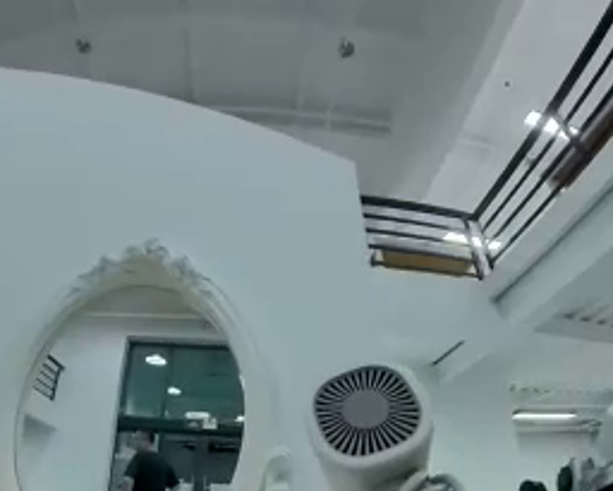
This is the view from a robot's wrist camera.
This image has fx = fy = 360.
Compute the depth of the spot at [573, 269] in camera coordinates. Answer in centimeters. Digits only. 225
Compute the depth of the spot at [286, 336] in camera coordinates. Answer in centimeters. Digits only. 71
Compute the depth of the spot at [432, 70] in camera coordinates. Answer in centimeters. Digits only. 438
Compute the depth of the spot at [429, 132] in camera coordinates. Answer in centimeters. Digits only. 487
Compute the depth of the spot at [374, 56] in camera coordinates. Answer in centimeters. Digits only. 438
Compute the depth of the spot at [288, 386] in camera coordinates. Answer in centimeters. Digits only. 64
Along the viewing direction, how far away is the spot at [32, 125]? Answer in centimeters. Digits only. 109
